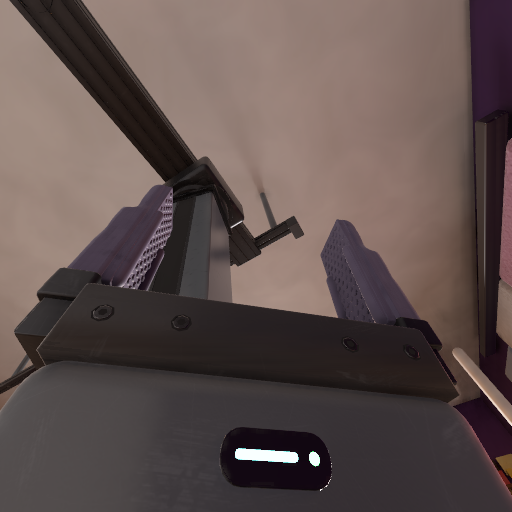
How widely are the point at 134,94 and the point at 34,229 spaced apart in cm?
111.1

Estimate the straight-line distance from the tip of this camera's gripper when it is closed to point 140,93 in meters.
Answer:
0.76

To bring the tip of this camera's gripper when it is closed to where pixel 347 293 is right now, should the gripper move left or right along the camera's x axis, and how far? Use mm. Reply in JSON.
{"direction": "right", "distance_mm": 46}

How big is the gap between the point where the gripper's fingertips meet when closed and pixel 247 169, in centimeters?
122.1

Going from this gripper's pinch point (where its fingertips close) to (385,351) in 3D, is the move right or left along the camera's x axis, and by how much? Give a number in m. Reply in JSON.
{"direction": "right", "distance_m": 0.036}

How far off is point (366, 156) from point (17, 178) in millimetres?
1723

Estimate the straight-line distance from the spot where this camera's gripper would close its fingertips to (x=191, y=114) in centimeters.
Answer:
118.3

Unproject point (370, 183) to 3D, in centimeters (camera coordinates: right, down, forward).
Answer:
(64.7, -41.0, 142.5)

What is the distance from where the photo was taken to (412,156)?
53.61 inches

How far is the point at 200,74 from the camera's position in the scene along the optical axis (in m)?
1.04

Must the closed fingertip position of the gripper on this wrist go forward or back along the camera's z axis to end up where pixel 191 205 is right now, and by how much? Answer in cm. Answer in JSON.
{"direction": "forward", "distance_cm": 51.2}

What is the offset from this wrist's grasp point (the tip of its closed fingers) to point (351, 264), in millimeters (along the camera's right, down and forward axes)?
(46, 23, -34)

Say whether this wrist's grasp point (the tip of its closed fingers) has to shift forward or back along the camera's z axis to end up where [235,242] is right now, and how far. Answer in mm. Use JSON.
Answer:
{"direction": "forward", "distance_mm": 868}

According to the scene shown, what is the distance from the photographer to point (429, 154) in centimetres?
136.7

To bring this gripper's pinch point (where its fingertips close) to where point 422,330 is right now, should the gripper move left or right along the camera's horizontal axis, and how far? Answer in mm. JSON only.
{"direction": "right", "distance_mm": 59}

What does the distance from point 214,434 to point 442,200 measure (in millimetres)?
1934

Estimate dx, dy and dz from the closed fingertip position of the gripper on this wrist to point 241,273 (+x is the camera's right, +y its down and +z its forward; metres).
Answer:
(-0.096, 0.137, 1.546)

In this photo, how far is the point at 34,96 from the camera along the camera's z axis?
40.21 inches

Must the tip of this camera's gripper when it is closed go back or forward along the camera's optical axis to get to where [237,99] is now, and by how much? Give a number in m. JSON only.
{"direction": "forward", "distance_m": 0.959}

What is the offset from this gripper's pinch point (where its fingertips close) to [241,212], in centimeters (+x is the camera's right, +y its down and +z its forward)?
(-4.6, -12.5, 68.3)
